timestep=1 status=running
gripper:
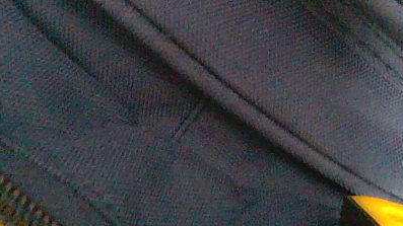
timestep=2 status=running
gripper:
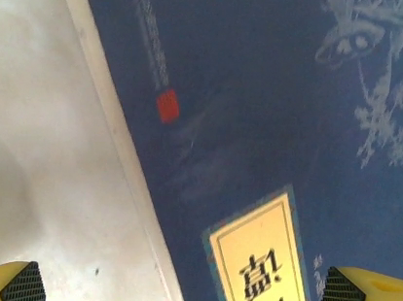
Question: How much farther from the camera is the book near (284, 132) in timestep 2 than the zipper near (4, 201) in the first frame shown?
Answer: 4.8cm

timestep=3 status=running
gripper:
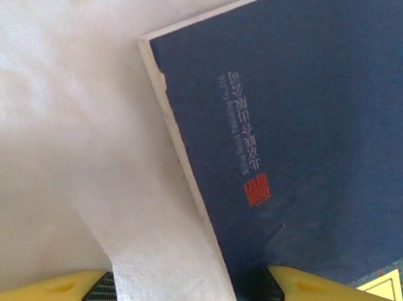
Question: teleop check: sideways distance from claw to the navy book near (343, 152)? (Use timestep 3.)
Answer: 3.4cm to the right

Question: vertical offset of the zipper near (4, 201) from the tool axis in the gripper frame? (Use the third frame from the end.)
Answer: 2.1cm up

